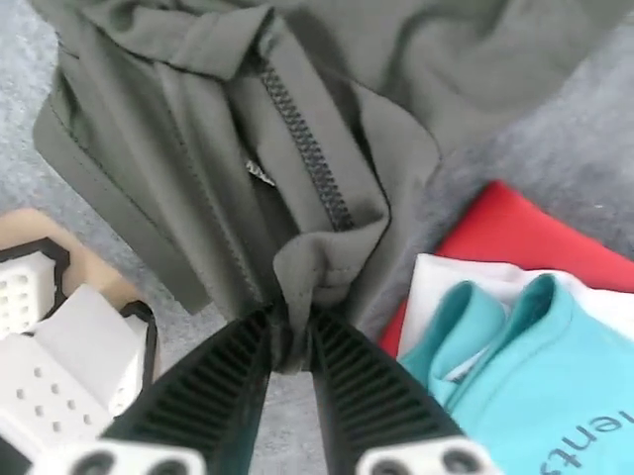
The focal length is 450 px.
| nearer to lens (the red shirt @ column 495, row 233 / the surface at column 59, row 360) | the surface at column 59, row 360 |
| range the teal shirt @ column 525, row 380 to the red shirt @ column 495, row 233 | 0.065 metres |
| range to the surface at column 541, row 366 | 0.182 metres |
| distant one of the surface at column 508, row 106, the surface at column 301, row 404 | the surface at column 301, row 404 |
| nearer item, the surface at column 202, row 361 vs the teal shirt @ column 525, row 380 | the surface at column 202, row 361 |
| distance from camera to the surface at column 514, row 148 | 0.208 metres |
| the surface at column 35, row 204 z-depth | 0.213 metres |
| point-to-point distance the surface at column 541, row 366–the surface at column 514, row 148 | 0.097 metres |
